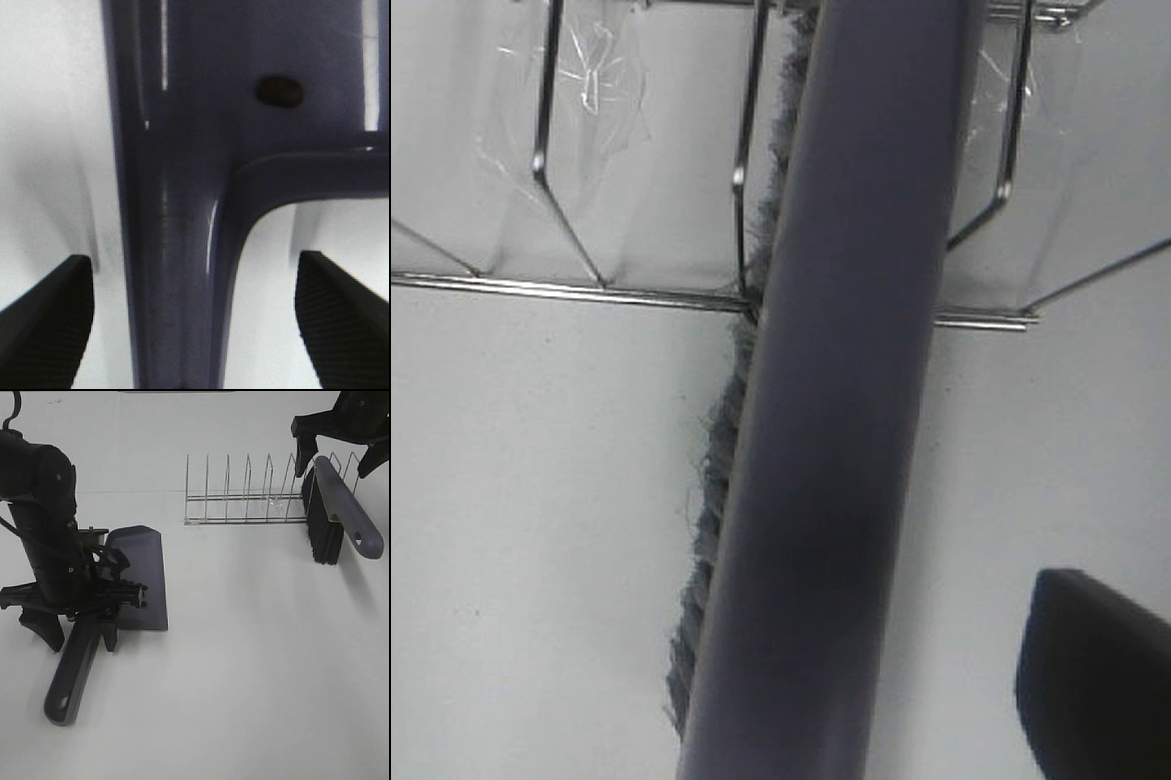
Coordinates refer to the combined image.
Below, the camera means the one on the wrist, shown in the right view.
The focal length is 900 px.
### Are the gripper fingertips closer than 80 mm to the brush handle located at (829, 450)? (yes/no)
Yes

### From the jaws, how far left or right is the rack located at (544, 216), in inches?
Left: 1.5 in

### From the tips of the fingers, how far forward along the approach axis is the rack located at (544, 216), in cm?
15.6 cm

